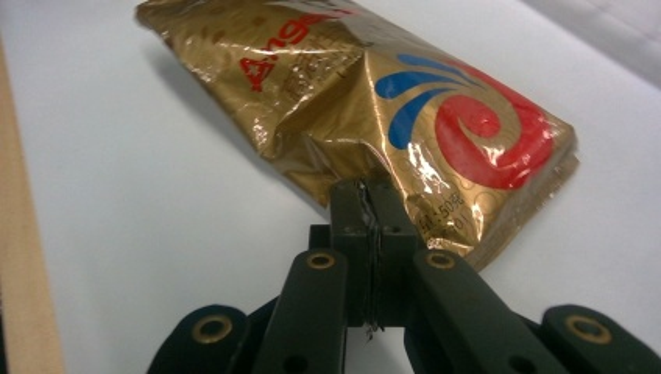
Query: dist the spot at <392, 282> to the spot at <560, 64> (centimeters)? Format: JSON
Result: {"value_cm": 14.4}
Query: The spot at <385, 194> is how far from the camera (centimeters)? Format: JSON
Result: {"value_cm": 9.2}
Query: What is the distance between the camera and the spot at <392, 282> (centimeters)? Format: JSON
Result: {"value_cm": 7.8}
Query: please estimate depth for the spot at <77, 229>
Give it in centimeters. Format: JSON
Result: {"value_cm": 13.9}
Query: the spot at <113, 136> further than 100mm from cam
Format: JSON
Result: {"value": true}
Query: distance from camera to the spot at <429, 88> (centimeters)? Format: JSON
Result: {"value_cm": 10.0}
